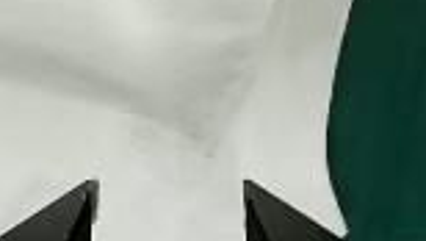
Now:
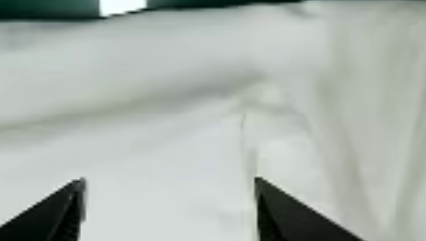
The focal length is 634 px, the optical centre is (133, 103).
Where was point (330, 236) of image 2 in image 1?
on the gripper
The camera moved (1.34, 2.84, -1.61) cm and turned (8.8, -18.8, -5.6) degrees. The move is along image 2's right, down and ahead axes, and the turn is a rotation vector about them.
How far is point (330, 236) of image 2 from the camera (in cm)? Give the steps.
Same point in image 1: it moves with the camera, so can't triangulate
Estimated depth ≈ 12.8 cm
